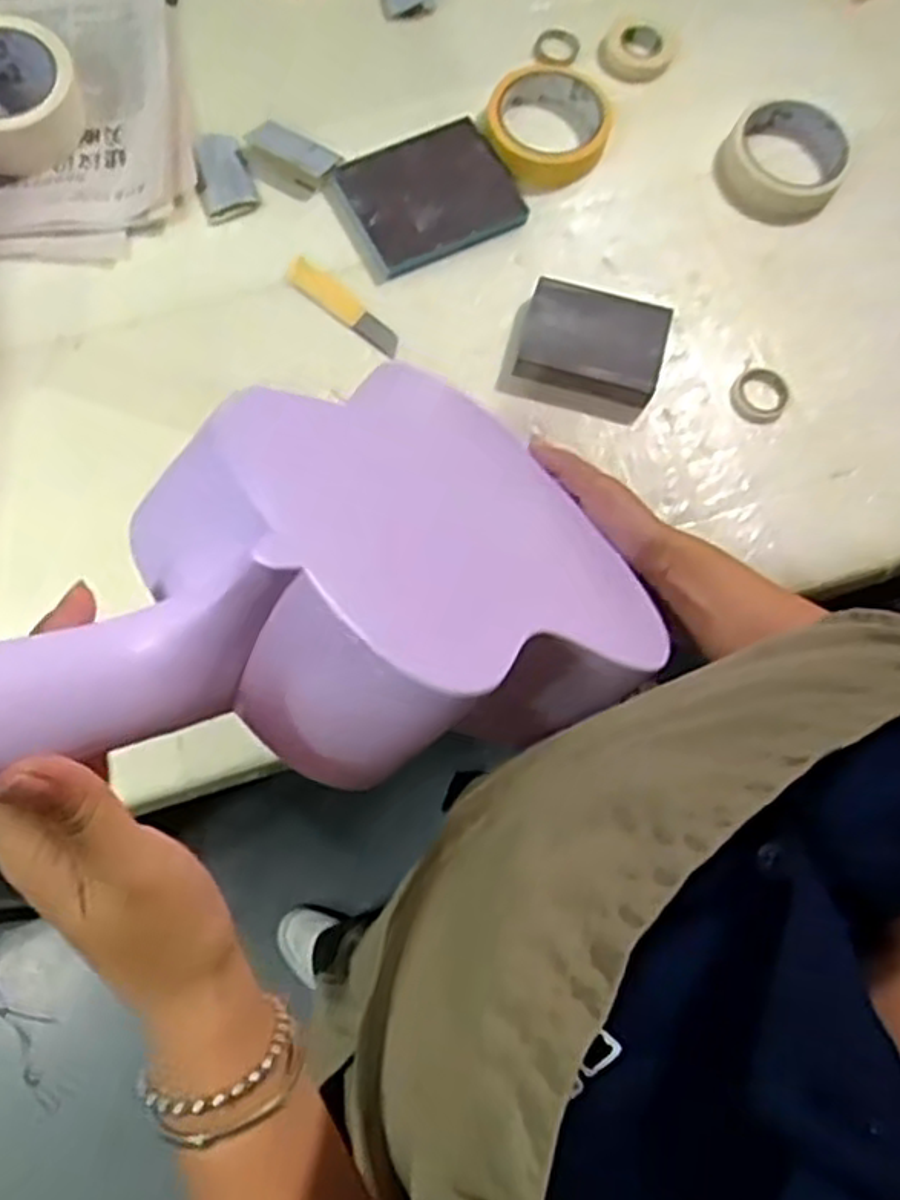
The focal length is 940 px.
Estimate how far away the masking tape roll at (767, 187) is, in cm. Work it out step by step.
Opposite edges: (713, 162), (848, 162)
Real size across the line of sight ~ 9.7 cm
Size in the image = 848 - 713 = 135 px
Distance = focal length * real size / size in the image = 940 * 9.7 / 135 = 67.5 cm
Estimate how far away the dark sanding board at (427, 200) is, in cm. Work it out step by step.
Opposite edges: (346, 232), (505, 165)
Real size across the line of sight ~ 12.5 cm
Size in the image = sqrt((505 - 346)**2 + (232 - 165)**2) = 173 px
Distance = focal length * real size / size in the image = 940 * 12.5 / 173 = 67.9 cm
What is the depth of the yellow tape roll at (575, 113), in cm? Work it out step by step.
Opposite edges: (547, 64), (547, 193)
Real size across the line of sight ~ 9.4 cm
Size in the image = 193 - 64 = 129 px
Distance = focal length * real size / size in the image = 940 * 9.4 / 129 = 68.5 cm
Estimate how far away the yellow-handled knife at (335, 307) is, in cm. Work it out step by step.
Opposite edges: (290, 264), (398, 348)
Real size across the line of sight ~ 9.7 cm
Size in the image = sqrt((398 - 290)**2 + (348 - 264)**2) = 137 px
Distance = focal length * real size / size in the image = 940 * 9.7 / 137 = 66.6 cm
